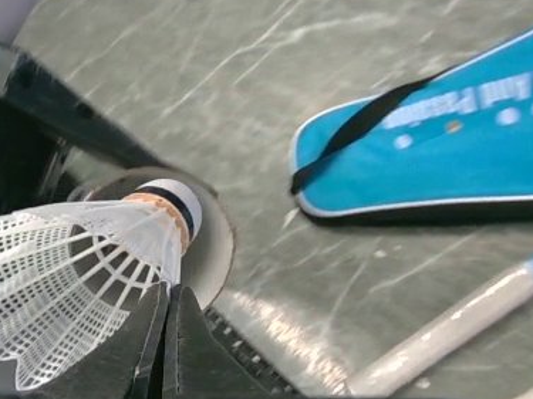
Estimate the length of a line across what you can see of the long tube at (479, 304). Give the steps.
Real span ~ 2.4 cm
Opposite edges: (472, 294), (492, 323)
Span in pixels = sqrt((492 - 472)**2 + (323 - 294)**2) = 35 px
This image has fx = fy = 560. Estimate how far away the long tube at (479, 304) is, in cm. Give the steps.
Distance from the camera = focal length * real span / span in pixels = 560 * 2.4 / 35 = 38.4 cm
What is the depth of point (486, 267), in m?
0.424
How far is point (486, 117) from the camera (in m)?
0.426
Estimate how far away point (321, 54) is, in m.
0.533
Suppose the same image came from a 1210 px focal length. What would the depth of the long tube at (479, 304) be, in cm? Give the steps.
Distance from the camera = focal length * real span / span in pixels = 1210 * 2.4 / 35 = 83.0 cm
